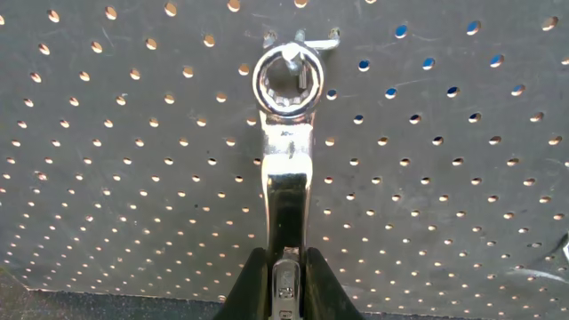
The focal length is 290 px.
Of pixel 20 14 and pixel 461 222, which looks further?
pixel 461 222

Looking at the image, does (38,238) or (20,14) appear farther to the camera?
(38,238)

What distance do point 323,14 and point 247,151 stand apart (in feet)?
0.249

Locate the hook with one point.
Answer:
[300, 46]

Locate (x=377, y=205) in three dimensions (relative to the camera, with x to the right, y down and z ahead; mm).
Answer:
(59, 27, 171)

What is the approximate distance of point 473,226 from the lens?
0.174 m

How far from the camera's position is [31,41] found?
12.8 centimetres

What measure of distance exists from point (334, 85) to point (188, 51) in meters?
0.066

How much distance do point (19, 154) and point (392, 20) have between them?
0.217m

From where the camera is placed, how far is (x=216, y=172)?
0.166 metres

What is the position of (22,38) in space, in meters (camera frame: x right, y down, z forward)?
(-0.115, -0.055, 0.128)

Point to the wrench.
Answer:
(286,152)

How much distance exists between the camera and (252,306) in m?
0.067

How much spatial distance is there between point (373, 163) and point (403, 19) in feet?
0.229

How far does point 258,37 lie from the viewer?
0.118 meters

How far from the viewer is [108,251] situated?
0.766 ft

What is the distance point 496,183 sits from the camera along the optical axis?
152 mm

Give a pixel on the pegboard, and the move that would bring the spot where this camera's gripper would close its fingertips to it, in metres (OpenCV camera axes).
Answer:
(444,196), offset (0.094, -0.016, 0.066)

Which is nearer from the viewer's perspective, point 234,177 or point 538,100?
point 538,100

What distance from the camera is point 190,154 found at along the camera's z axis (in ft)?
0.525
